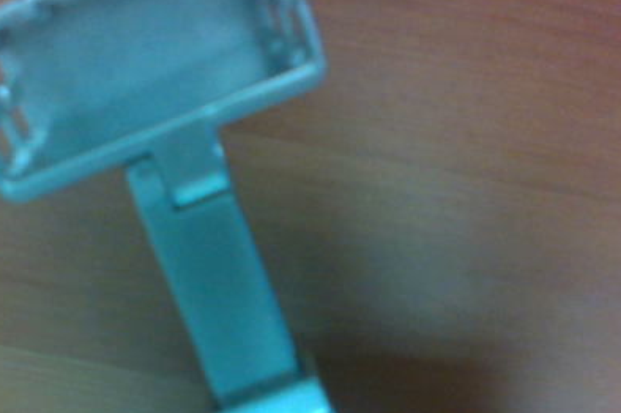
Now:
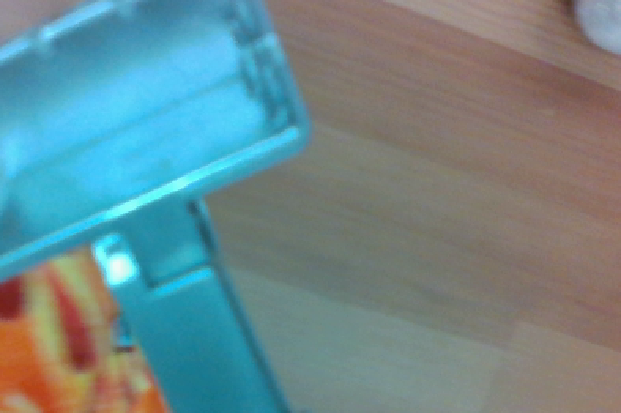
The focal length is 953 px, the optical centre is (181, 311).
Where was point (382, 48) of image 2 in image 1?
out of view
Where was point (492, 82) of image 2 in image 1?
out of view
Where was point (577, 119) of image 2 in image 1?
out of view
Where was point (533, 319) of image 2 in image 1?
out of view
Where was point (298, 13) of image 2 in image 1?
out of view
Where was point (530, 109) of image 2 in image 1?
out of view
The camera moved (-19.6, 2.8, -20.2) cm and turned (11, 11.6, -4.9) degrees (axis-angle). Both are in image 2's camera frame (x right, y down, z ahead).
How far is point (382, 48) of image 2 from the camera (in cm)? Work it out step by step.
In image 1: out of view, so can't triangulate
Estimated depth ~ 31.2 cm
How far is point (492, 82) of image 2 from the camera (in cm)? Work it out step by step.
In image 1: out of view, so can't triangulate
Estimated depth ~ 32.0 cm
